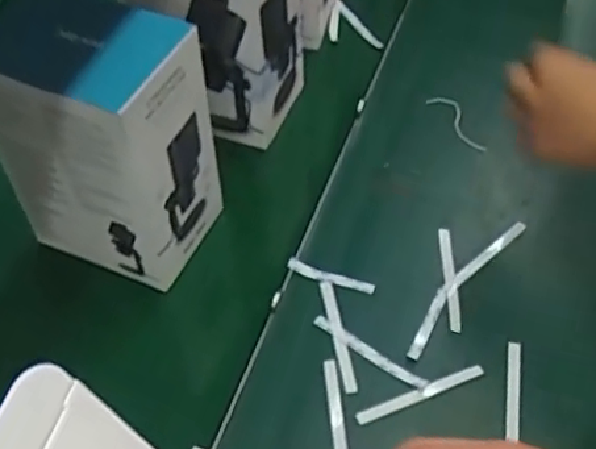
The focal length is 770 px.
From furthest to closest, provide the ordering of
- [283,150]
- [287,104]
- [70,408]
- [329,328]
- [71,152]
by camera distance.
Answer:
[283,150] > [287,104] > [329,328] > [71,152] > [70,408]

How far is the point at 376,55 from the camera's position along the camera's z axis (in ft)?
3.35

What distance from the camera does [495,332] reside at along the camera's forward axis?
687 millimetres

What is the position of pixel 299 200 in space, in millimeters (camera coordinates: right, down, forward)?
(2, -33, 1074)

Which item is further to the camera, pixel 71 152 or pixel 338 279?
pixel 338 279

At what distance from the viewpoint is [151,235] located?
69.0cm

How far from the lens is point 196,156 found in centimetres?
70.6

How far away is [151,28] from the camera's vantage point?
0.65m

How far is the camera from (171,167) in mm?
664

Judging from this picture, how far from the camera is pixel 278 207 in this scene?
3.441 ft

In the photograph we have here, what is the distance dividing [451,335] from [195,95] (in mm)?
312

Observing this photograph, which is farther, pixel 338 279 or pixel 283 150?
pixel 283 150

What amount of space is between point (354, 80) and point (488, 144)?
0.28 m

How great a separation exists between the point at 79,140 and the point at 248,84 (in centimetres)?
23.9

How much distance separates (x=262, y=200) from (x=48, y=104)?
0.46m

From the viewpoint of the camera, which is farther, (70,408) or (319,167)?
(319,167)

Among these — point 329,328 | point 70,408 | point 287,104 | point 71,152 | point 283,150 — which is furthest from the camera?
point 283,150

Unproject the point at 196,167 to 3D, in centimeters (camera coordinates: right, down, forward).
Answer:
(-9.3, -5.2, 71.1)

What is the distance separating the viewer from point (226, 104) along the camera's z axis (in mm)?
820

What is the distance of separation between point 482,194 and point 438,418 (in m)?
0.25

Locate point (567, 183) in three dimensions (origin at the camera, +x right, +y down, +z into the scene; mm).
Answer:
(273, -41, 760)

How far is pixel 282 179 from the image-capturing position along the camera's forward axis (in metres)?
1.04

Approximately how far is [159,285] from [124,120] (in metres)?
0.21
